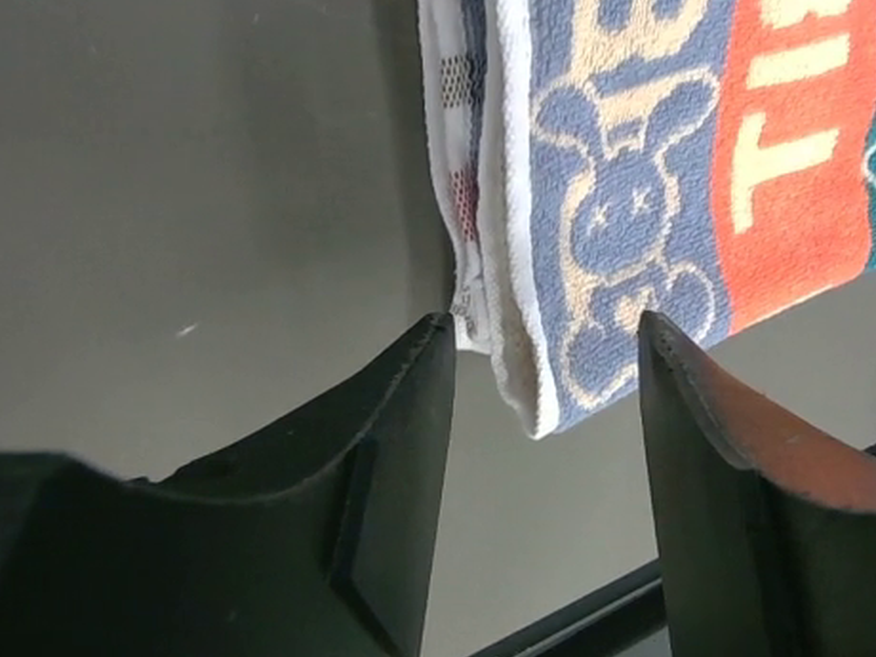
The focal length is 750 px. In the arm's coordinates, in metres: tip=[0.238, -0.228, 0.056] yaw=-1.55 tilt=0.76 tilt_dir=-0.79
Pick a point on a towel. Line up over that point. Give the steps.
Towel: at (739, 73)
Going straight down, the gripper lands at: (481, 285)
Offset right in the picture ≈ 0.077 m
Offset up in the picture ≈ 0.040 m
Picture right, in the arm's axes = (cos(yaw), sin(yaw)) = (cos(-1.55), sin(-1.55)) = (0.021, -1.000)
Picture up, in the arm's axes = (-sin(yaw), cos(yaw)) = (1.000, 0.021)
Move = offset right * picture right + offset up * picture up = 0.077 * (0.021, -1.000) + 0.040 * (1.000, 0.021) = (0.042, -0.076) m
New position = tip + move = (0.238, -0.228) + (0.042, -0.076) = (0.280, -0.304) m
Distance to move = sqrt(0.042^2 + (-0.076)^2) = 0.087 m
Lined up to begin with (within 0.02 m)? 0.087 >= 0.02, so no
